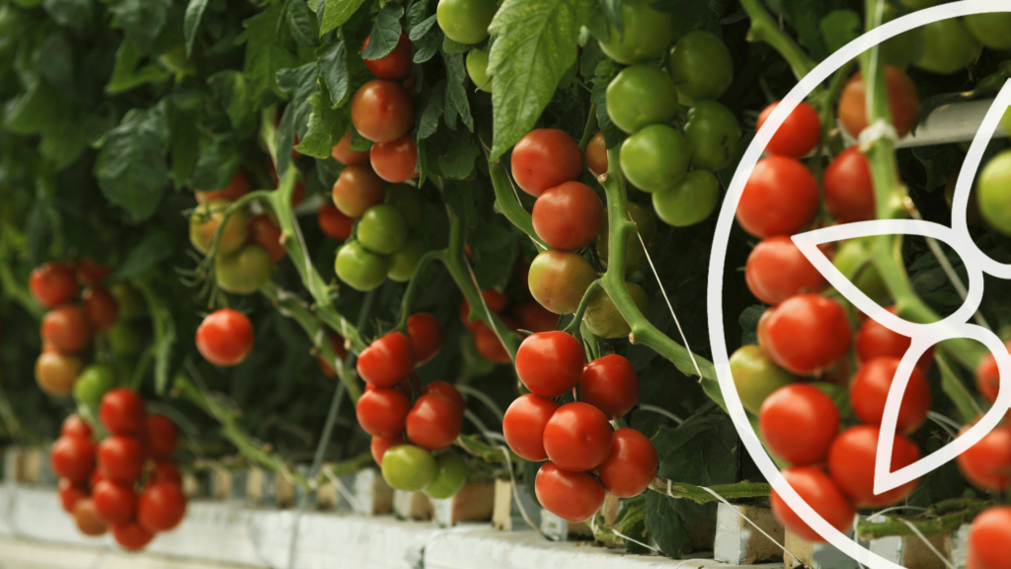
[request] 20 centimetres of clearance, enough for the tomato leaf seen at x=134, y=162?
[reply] yes
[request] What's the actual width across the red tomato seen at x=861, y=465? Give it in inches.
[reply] about 2.5 inches
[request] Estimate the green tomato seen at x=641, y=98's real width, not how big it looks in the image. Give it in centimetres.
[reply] about 5.5 centimetres
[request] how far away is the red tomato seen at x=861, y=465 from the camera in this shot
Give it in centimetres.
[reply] about 81.5 centimetres
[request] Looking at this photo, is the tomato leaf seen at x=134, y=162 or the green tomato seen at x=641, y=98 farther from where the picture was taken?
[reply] the tomato leaf
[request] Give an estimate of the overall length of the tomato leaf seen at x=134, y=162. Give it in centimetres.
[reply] about 13.8 centimetres
